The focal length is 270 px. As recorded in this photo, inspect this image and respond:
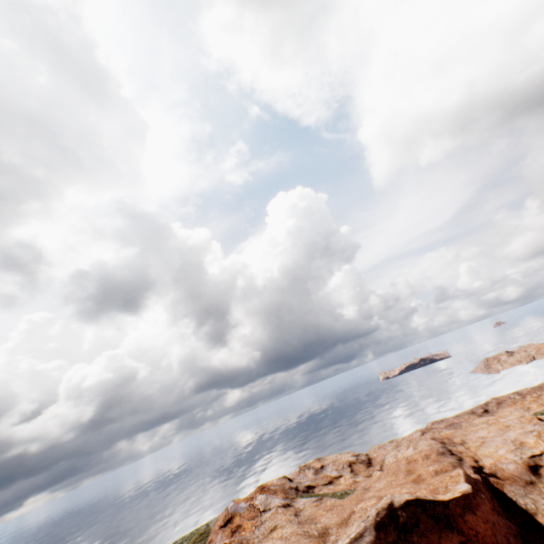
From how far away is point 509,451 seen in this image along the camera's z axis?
97.2ft

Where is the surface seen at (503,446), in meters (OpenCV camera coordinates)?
(26.28, 19.82, 30.86)

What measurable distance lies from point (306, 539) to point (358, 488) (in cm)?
1627

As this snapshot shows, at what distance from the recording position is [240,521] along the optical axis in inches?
846

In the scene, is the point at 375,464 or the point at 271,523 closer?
the point at 271,523

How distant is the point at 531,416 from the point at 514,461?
45.4ft

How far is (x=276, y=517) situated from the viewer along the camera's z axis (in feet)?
66.4

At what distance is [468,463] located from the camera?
28750mm

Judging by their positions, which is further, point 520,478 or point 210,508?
point 210,508

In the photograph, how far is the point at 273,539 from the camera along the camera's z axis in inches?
695

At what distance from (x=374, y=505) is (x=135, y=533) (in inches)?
3765

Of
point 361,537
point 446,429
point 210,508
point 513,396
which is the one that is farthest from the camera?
point 210,508

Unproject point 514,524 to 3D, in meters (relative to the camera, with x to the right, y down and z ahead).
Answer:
(17.86, 18.55, 20.02)

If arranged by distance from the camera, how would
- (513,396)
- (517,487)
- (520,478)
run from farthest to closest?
(513,396) > (520,478) > (517,487)

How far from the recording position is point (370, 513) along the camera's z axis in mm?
15102

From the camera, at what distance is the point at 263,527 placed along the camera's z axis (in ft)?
63.9

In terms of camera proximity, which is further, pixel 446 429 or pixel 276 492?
pixel 446 429

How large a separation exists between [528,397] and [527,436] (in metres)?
24.4

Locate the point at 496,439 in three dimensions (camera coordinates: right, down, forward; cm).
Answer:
(2759, 2060, 3338)

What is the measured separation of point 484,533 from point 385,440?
235ft

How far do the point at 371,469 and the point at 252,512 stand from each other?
21.5m

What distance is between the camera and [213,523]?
25.1 meters

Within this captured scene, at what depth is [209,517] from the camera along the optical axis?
7031cm
